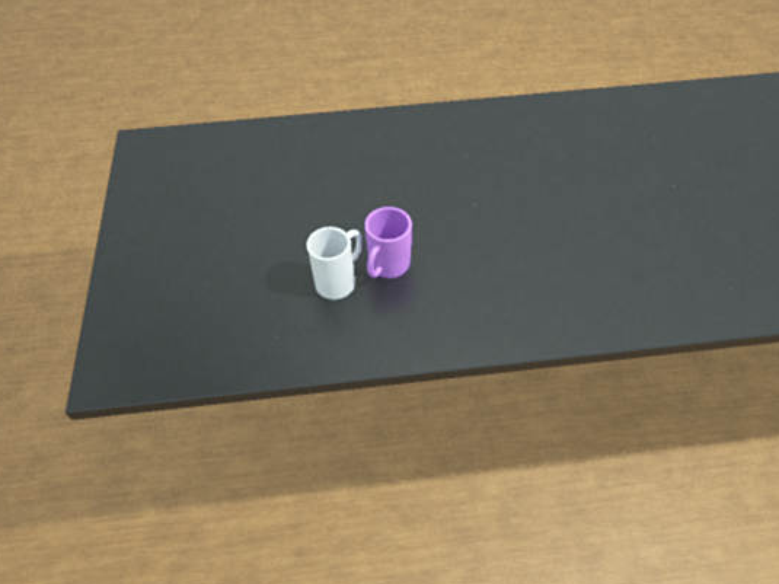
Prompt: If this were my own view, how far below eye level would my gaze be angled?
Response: 53°

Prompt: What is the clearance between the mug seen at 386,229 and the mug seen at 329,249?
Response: 9 mm

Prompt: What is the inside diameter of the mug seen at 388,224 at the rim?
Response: 70 mm

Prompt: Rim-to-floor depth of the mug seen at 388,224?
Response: 97 mm

